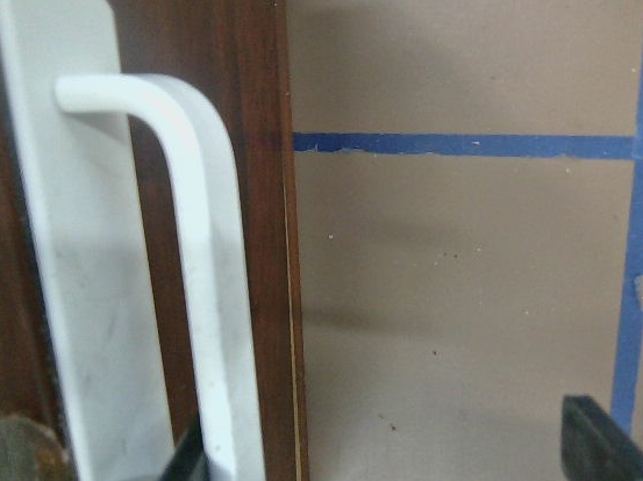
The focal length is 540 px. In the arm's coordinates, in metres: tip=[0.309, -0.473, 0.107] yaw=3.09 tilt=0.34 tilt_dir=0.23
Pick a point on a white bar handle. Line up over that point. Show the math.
White bar handle: pixel (186, 126)
Spot straight below the gripper: (451, 293)
Gap right in the picture ≈ -0.027 m
Gap up in the picture ≈ 0.086 m
Picture right, in the arm's axes = (cos(yaw), sin(yaw)) = (cos(3.09), sin(3.09)) = (-0.999, 0.052)
Picture up, in the arm's axes = (-sin(yaw), cos(yaw)) = (-0.052, -0.999)
Move = gap right × picture right + gap up × picture up = -0.027 × (-0.999, 0.052) + 0.086 × (-0.052, -0.999) = (0.023, -0.087) m
Target = tip + move = (0.309, -0.473) + (0.023, -0.087) = (0.332, -0.560) m
Distance to move = √(0.023² + (-0.087)²) = 0.090 m
Lined up before moving (within 0.02 m)? 0.090 ≥ 0.02, so no
